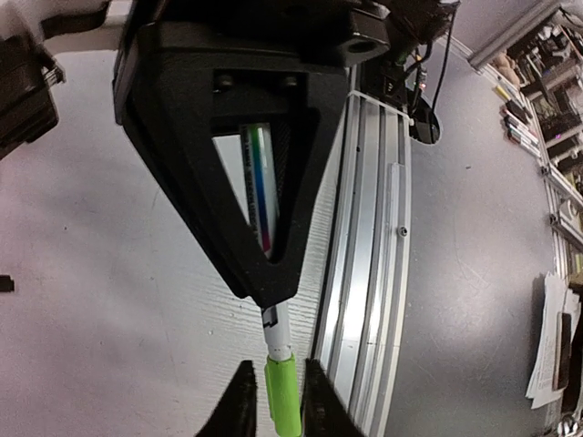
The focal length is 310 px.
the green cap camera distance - 106 millimetres
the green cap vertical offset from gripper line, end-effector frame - down 12 millimetres
